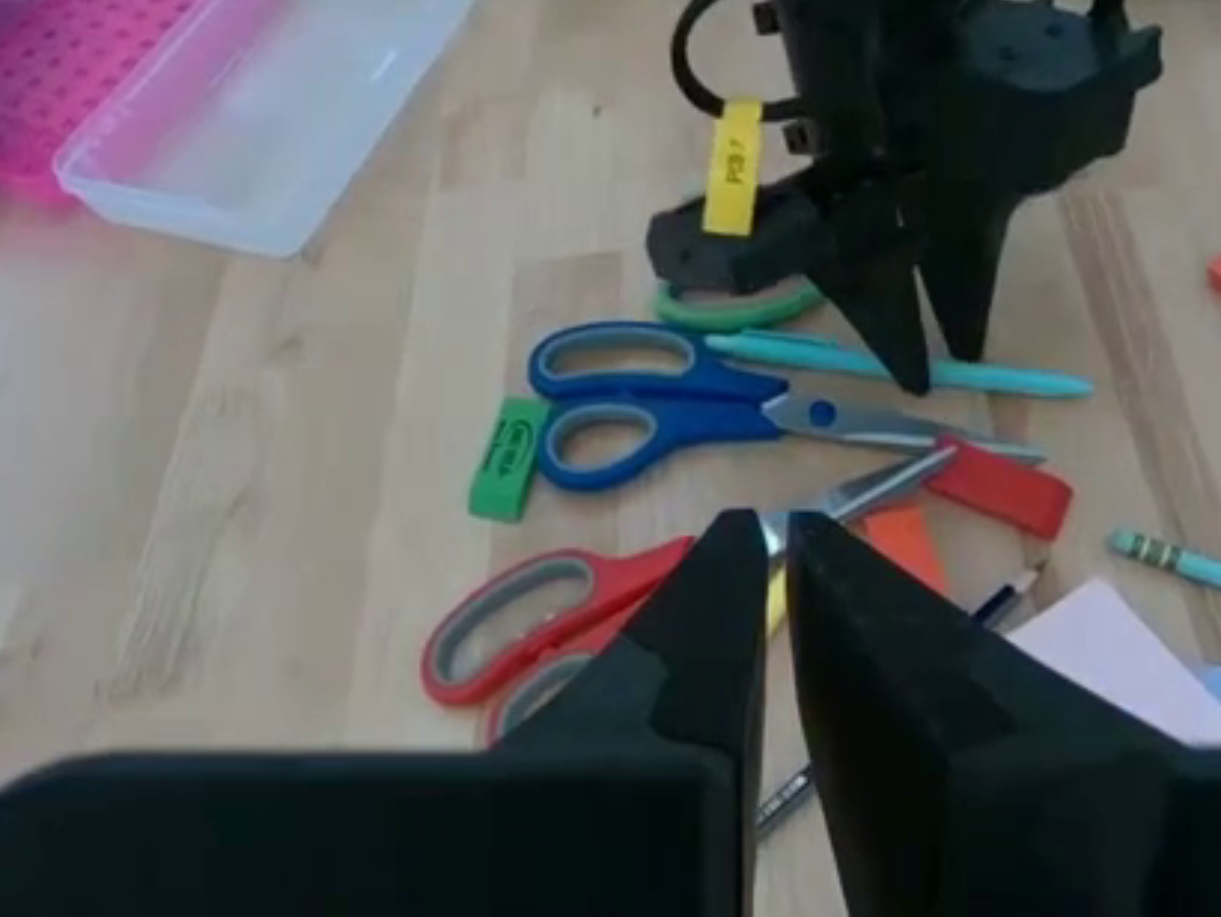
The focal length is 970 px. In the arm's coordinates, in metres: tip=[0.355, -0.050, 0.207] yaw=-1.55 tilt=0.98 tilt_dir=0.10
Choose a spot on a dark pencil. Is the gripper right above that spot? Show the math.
Dark pencil: at (790, 796)
Spot straight below the gripper: (809, 881)
Error right in the picture ≈ -0.005 m
Error up in the picture ≈ 0.023 m
Picture right, in the arm's axes = (cos(yaw), sin(yaw)) = (cos(-1.55), sin(-1.55)) = (0.021, -1.000)
Picture up, in the arm's axes = (-sin(yaw), cos(yaw)) = (1.000, 0.021)
Move = error right × picture right + error up × picture up = -0.005 × (0.021, -1.000) + 0.023 × (1.000, 0.021) = (0.023, 0.005) m
New position = tip + move = (0.355, -0.050) + (0.023, 0.005) = (0.378, -0.045) m
Length of the move = √(0.023² + 0.005²) = 0.024 m
Lined up (within 0.02 m)? 0.024 ≥ 0.02, so no
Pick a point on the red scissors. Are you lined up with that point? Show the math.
Red scissors: at (546, 653)
Spot straight below the gripper: (809, 881)
Error right in the picture ≈ -0.083 m
Error up in the picture ≈ 0.069 m
Picture right, in the arm's axes = (cos(yaw), sin(yaw)) = (cos(-1.55), sin(-1.55)) = (0.021, -1.000)
Picture up, in the arm's axes = (-sin(yaw), cos(yaw)) = (1.000, 0.021)
Move = error right × picture right + error up × picture up = -0.083 × (0.021, -1.000) + 0.069 × (1.000, 0.021) = (0.067, 0.084) m
New position = tip + move = (0.355, -0.050) + (0.067, 0.084) = (0.422, 0.034) m
Length of the move = √(0.067² + 0.084²) = 0.107 m
Lined up (within 0.02 m)? 0.107 ≥ 0.02, so no
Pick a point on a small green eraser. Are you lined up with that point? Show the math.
Small green eraser: at (498, 486)
Spot straight below the gripper: (809, 881)
Error right in the picture ≈ -0.106 m
Error up in the picture ≈ 0.133 m
Picture right, in the arm's axes = (cos(yaw), sin(yaw)) = (cos(-1.55), sin(-1.55)) = (0.021, -1.000)
Picture up, in the arm's axes = (-sin(yaw), cos(yaw)) = (1.000, 0.021)
Move = error right × picture right + error up × picture up = -0.106 × (0.021, -1.000) + 0.133 × (1.000, 0.021) = (0.131, 0.109) m
New position = tip + move = (0.355, -0.050) + (0.131, 0.109) = (0.486, 0.059) m
Length of the move = √(0.131² + 0.109²) = 0.170 m
Lined up (within 0.02 m)? 0.170 ≥ 0.02, so no
